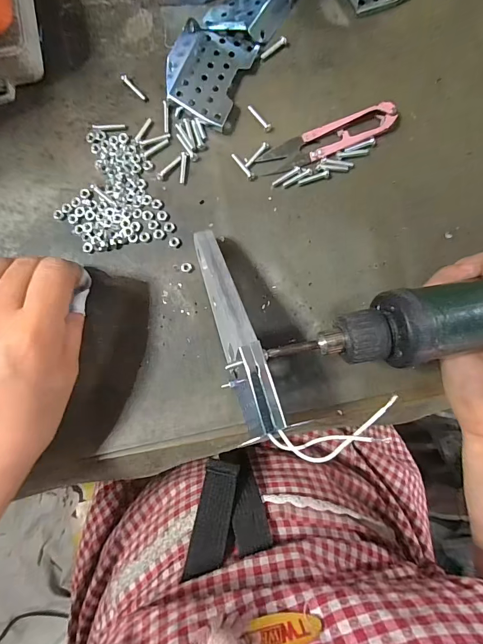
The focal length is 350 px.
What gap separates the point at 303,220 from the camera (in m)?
0.254

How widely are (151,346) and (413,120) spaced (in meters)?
0.252

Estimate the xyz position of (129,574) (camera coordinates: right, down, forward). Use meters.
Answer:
(-0.084, 0.188, 0.263)

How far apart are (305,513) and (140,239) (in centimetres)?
23.7

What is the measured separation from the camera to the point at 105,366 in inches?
9.58

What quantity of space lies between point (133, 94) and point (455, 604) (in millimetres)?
366

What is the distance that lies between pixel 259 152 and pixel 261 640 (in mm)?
283

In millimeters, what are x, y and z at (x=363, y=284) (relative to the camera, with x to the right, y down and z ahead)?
(87, -26, 251)

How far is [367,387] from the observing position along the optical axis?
0.248m

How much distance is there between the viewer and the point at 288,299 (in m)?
0.250

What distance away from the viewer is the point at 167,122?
0.838 ft

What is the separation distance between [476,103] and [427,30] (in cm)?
6.8

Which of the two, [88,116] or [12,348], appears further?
[88,116]

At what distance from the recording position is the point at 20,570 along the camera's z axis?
961 millimetres

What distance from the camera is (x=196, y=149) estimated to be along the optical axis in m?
0.254

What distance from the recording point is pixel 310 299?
24.9cm

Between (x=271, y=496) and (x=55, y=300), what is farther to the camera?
(x=271, y=496)

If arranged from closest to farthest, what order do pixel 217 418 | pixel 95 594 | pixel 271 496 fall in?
pixel 217 418
pixel 271 496
pixel 95 594

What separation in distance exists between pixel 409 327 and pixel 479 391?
7.6 centimetres

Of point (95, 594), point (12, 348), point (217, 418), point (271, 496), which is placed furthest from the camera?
point (95, 594)

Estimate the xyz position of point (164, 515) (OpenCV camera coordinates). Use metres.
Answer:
(-0.062, 0.155, 0.284)

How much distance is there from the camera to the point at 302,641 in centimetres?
16.3

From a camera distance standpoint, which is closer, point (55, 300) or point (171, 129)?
point (55, 300)
